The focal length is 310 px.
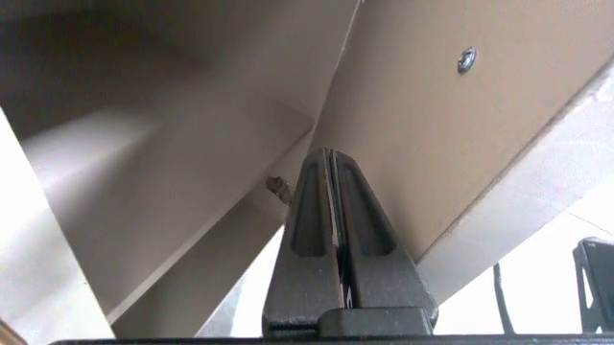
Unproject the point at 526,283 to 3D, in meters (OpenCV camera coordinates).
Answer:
(0.657, 0.328, 0.917)

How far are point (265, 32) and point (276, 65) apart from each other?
47 millimetres

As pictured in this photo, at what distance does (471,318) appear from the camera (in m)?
0.794

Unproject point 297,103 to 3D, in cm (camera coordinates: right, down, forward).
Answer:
(-1.1, -10.6, 47.6)

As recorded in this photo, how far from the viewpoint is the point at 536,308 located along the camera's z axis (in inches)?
34.18

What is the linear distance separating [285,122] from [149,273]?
10.73 inches

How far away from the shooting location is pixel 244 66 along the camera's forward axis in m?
0.482

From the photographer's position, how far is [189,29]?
479mm

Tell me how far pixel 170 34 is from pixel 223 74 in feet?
0.332

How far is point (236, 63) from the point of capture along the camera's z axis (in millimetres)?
484

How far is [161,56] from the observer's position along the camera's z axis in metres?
0.474

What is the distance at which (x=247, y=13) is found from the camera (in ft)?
1.419

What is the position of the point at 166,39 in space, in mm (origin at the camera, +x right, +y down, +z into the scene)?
(-222, -214, 499)

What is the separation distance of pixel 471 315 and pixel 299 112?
716mm

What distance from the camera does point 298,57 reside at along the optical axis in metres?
0.439

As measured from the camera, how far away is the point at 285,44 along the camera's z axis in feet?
1.434
